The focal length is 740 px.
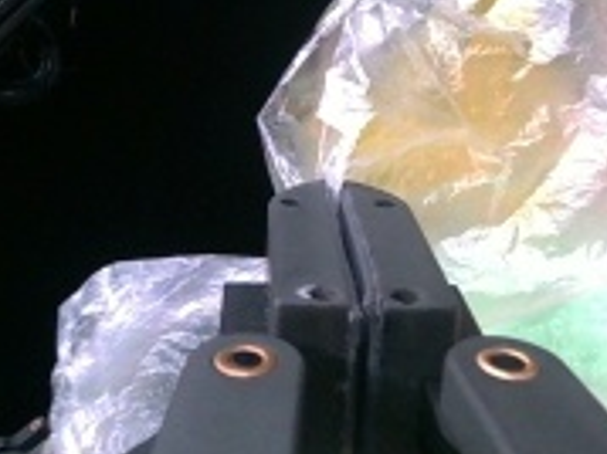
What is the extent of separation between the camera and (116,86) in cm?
102.4

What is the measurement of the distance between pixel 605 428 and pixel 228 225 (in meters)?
1.085

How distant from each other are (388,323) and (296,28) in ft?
3.618

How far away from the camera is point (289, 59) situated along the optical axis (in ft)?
3.733

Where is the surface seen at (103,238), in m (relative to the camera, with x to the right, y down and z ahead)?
(-0.291, 0.017, 1.057)

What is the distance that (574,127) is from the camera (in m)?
0.141

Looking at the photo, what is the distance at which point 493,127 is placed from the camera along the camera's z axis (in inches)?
5.47

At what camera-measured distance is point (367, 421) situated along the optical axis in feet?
0.268

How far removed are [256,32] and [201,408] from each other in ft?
3.560

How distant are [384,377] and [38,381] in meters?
1.064

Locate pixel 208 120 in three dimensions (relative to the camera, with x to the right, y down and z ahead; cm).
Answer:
(-14.4, -16.1, 109.6)

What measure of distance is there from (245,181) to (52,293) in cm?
33.2

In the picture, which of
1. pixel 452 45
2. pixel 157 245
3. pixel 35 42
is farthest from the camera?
pixel 157 245

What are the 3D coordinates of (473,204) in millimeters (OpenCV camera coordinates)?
(31, -4, 140)

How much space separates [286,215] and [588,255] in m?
0.065

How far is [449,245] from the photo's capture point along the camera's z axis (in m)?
0.140

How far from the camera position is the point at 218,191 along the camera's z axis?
1124 millimetres

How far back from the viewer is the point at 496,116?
139 millimetres

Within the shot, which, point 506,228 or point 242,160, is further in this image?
point 242,160

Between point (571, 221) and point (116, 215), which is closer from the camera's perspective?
point (571, 221)

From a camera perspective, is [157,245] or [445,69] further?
[157,245]

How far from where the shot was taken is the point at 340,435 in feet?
0.270

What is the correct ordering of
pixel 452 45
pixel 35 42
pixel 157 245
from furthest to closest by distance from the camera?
pixel 157 245 > pixel 35 42 > pixel 452 45
